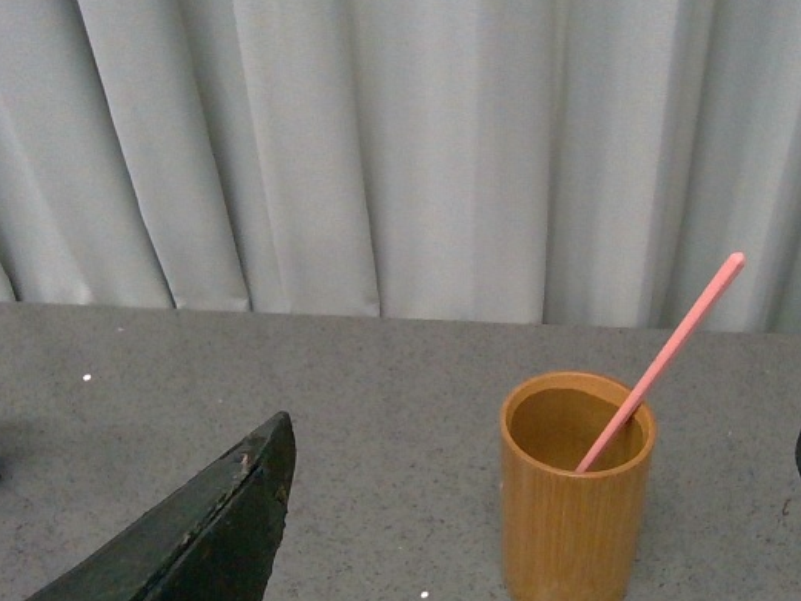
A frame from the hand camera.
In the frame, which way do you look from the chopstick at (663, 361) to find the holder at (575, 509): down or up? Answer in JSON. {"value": "down"}
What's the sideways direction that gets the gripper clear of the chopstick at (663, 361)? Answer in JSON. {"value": "left"}
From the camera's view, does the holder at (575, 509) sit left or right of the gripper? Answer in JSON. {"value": "right"}
